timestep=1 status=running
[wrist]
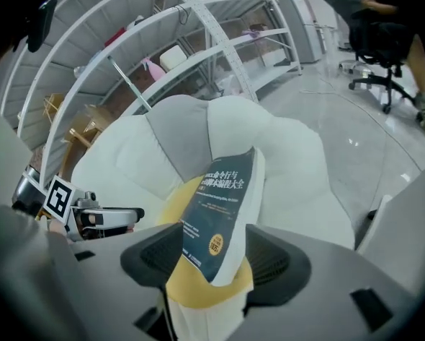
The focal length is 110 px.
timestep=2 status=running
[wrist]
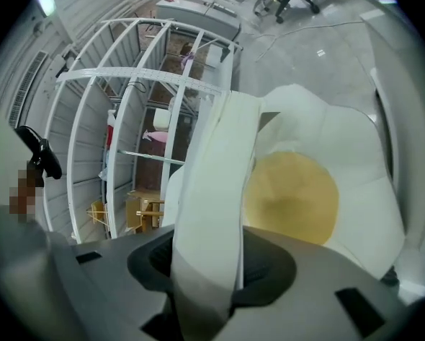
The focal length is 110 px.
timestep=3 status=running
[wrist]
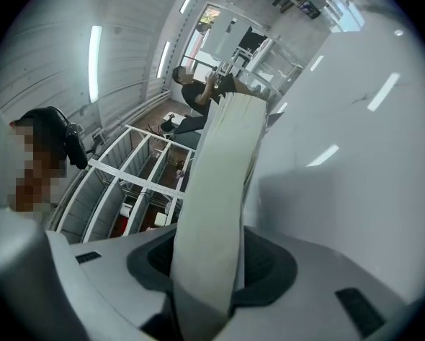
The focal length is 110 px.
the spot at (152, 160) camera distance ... 240.0 centimetres
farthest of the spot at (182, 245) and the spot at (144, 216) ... the spot at (144, 216)
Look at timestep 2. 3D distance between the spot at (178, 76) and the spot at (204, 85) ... 24.0 centimetres
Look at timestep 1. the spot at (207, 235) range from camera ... 19.3 centimetres
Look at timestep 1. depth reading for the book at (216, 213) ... 21.0 centimetres
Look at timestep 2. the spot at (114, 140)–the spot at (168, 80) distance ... 65.4 centimetres
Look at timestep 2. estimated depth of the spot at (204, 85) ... 75.0 centimetres
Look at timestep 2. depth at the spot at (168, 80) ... 72.5 centimetres
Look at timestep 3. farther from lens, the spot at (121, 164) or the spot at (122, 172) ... the spot at (121, 164)
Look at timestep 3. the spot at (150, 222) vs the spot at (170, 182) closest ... the spot at (150, 222)
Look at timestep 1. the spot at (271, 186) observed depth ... 20.2 centimetres
